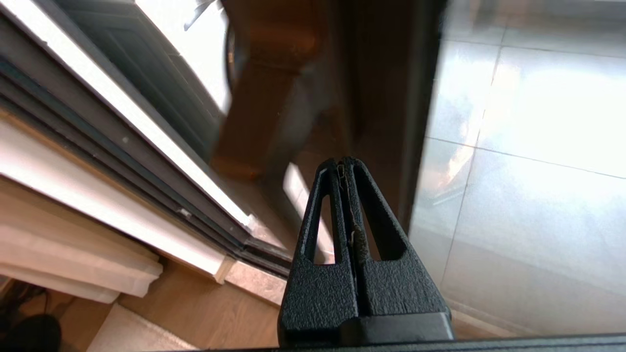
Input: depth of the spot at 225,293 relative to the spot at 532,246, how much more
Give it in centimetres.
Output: About 17.6 centimetres
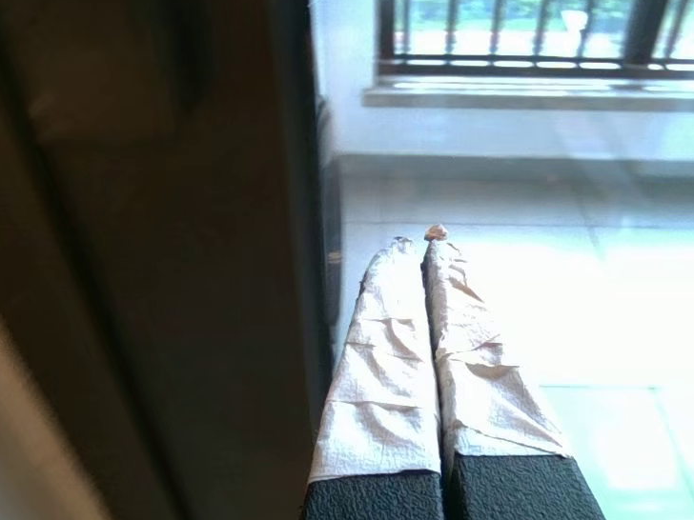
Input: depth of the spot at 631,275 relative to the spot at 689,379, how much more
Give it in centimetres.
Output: About 27.2 centimetres
